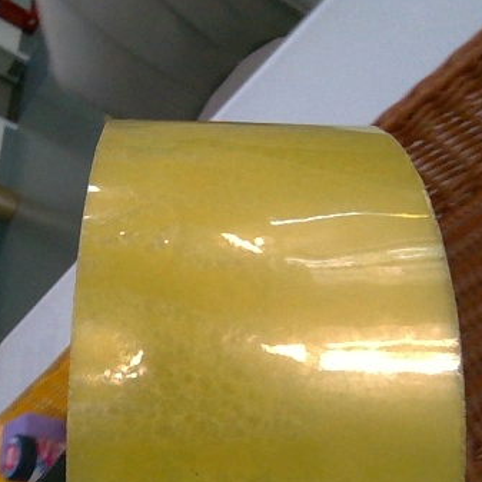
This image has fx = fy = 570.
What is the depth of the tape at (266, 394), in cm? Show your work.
Physical size ≈ 4.8 cm
Edges: (69, 385), (462, 385)
Size in pixels = 462 - 69 = 393 px
Distance from the camera = focal length * physical size / size in pixels = 570 * 4.8 / 393 = 7.0 cm
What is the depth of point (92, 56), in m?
1.17
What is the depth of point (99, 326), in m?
0.07
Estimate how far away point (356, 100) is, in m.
0.44
